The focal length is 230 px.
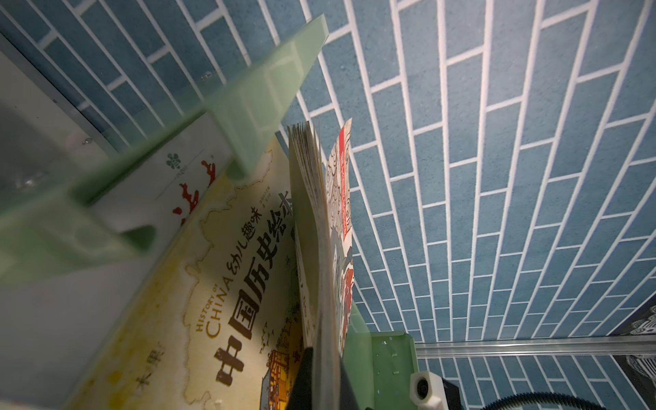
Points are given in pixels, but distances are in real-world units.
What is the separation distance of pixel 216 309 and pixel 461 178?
359 millimetres

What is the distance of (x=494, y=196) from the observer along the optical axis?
35.4 cm

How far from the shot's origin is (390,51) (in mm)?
247

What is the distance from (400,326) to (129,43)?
2.623 feet

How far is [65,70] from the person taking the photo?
0.303 meters

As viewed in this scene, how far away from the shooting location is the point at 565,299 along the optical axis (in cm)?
50.7

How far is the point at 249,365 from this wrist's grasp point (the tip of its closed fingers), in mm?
64

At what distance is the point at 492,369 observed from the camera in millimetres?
670

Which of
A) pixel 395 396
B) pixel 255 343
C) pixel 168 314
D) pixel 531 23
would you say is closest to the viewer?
pixel 168 314

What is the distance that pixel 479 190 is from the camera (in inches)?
13.77

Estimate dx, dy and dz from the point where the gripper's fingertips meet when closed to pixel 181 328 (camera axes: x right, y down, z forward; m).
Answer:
(-0.060, -0.008, 0.008)

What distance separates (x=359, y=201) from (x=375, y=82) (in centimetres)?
17.1

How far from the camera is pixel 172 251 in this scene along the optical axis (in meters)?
0.105

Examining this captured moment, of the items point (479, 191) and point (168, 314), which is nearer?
point (168, 314)

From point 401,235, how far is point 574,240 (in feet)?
0.926

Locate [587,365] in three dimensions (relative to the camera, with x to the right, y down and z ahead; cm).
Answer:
(71.2, 34.5, 60.4)

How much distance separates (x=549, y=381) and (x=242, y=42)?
0.981 m

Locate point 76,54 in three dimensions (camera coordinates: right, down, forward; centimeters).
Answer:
(-30.4, -20.0, 28.9)

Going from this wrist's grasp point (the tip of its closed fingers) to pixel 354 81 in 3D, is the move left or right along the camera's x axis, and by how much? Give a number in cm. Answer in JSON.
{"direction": "right", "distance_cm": 4.2}

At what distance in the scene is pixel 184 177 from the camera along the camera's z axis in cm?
12.0

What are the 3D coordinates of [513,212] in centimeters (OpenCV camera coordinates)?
(31.2, -1.8, 36.8)

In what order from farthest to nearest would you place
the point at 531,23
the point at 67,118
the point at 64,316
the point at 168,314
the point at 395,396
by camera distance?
the point at 395,396, the point at 67,118, the point at 531,23, the point at 168,314, the point at 64,316

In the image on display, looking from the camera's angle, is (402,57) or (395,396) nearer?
(402,57)

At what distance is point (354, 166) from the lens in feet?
1.141

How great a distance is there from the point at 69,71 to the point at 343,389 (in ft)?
1.550

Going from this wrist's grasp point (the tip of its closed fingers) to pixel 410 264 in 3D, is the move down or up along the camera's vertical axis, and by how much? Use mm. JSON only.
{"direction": "down", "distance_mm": 31}

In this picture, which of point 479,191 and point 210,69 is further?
point 479,191
